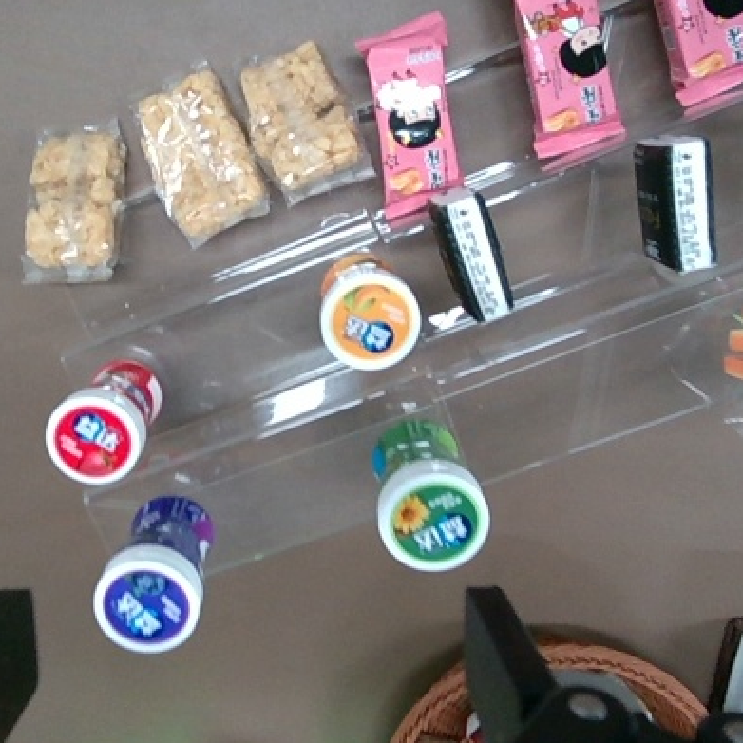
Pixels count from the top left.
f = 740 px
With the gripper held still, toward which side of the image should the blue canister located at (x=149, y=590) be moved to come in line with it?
right
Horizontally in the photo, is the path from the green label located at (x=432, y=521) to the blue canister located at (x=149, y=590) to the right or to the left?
left
